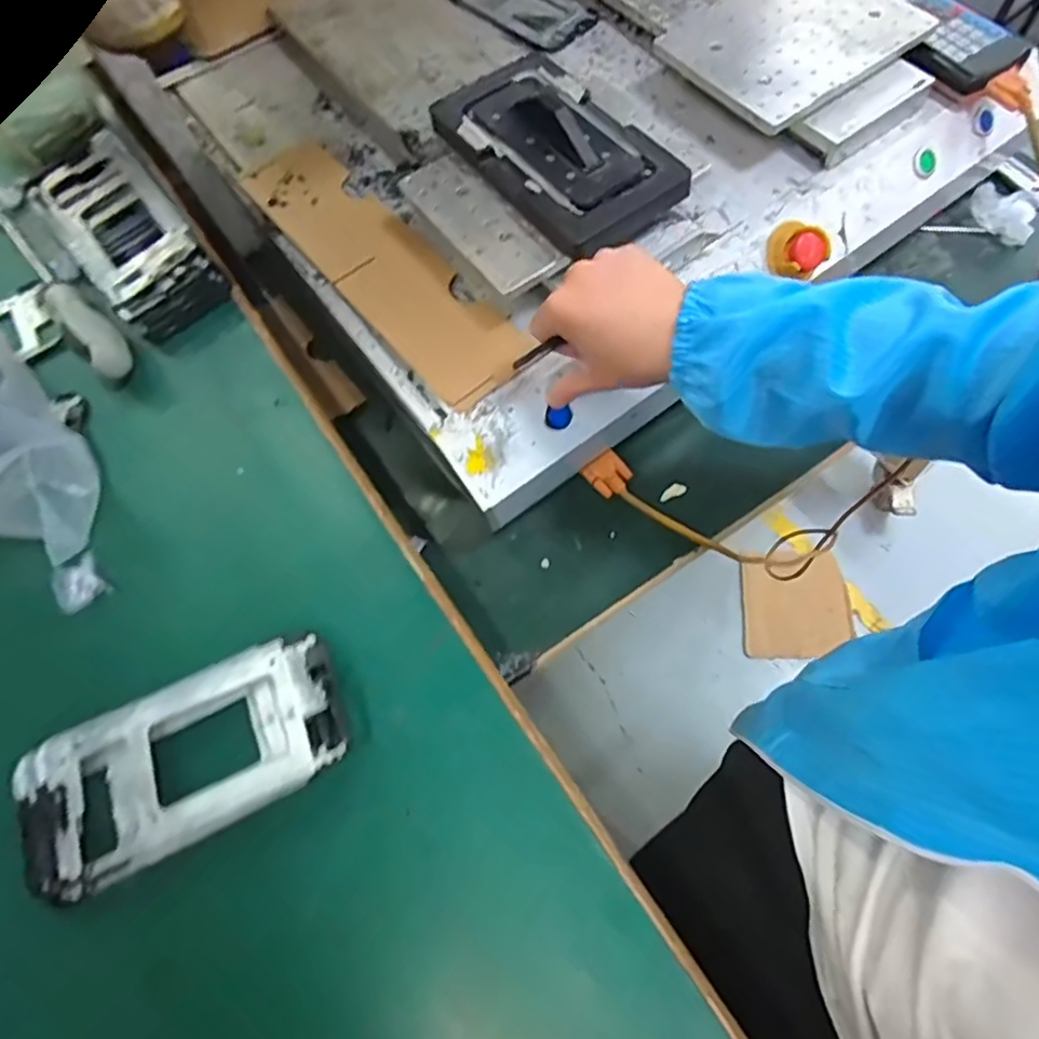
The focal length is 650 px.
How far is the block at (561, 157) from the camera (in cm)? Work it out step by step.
Edges: (480, 76), (644, 233)
Actual size ≈ 17.2 cm
Apparent size = √((644 − 480)² + (233 − 76)²) = 227 px
Distance from the camera = focal length × actual size ÷ apparent size = 650 × 17.2 ÷ 227 = 49.3 cm
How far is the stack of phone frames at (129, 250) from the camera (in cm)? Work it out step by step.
Edges: (62, 163), (186, 330)
Actual size ≈ 15.7 cm
Apparent size = √((186 − 62)² + (330 − 163)²) = 208 px
Distance from the camera = focal length × actual size ÷ apparent size = 650 × 15.7 ÷ 208 = 49.1 cm
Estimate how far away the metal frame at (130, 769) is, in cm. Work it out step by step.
Edges: (22, 841), (335, 685)
Actual size ≈ 18.8 cm
Apparent size = √((335 − 22)² + (841 − 685)²) = 350 px
Distance from the camera = focal length × actual size ÷ apparent size = 650 × 18.8 ÷ 350 = 34.9 cm
